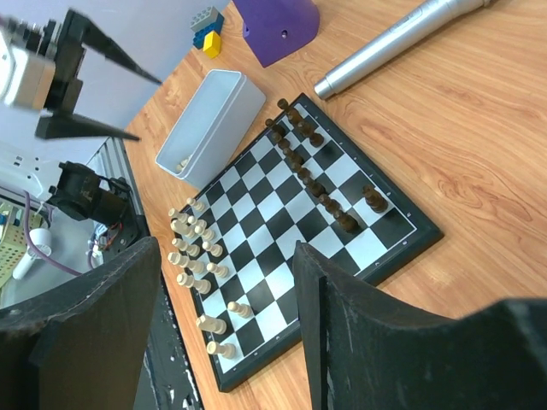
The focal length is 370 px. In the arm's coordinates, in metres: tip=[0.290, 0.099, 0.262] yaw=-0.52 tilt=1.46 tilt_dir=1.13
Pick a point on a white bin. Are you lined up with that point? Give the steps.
White bin: at (212, 125)
Spot straight below the gripper: (401, 343)
Offset right in the image ≈ -0.189 m
Offset up in the image ≈ 0.324 m
Image right, in the arm's axes = (cos(yaw), sin(yaw)) = (cos(-0.52), sin(-0.52)) = (0.868, -0.497)
Image up, in the arm's axes = (-sin(yaw), cos(yaw)) = (0.497, 0.868)
Move = offset right × image right + offset up × image up = -0.189 × (0.868, -0.497) + 0.324 × (0.497, 0.868) = (-0.003, 0.375) m
Goal = tip + move = (0.290, 0.099) + (-0.003, 0.375) = (0.287, 0.474) m
Length of the move = √((-0.003)² + 0.375²) = 0.375 m
Lined up (within 0.02 m)? 0.375 ≥ 0.02, so no
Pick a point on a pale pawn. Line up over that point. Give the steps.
Pale pawn: at (224, 349)
Spot straight below the gripper: (401, 343)
Offset right in the image ≈ -0.182 m
Offset up in the image ≈ 0.012 m
Image right, in the arm's axes = (cos(yaw), sin(yaw)) = (cos(-0.52), sin(-0.52)) = (0.868, -0.497)
Image up, in the arm's axes = (-sin(yaw), cos(yaw)) = (0.497, 0.868)
Move = offset right × image right + offset up × image up = -0.182 × (0.868, -0.497) + 0.012 × (0.497, 0.868) = (-0.152, 0.101) m
Goal = tip + move = (0.290, 0.099) + (-0.152, 0.101) = (0.138, 0.200) m
Length of the move = √((-0.152)² + 0.101²) = 0.182 m
Lined up already (within 0.02 m)? 0.182 ≥ 0.02, so no
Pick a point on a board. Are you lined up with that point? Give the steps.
Board: at (262, 213)
Spot straight below the gripper: (401, 343)
Offset right in the image ≈ -0.133 m
Offset up in the image ≈ 0.172 m
Image right, in the arm's axes = (cos(yaw), sin(yaw)) = (cos(-0.52), sin(-0.52)) = (0.868, -0.497)
Image up, in the arm's axes = (-sin(yaw), cos(yaw)) = (0.497, 0.868)
Move = offset right × image right + offset up × image up = -0.133 × (0.868, -0.497) + 0.172 × (0.497, 0.868) = (-0.030, 0.215) m
Goal = tip + move = (0.290, 0.099) + (-0.030, 0.215) = (0.260, 0.314) m
Length of the move = √((-0.030)² + 0.215²) = 0.217 m
Lined up (within 0.02 m)? 0.217 ≥ 0.02, so no
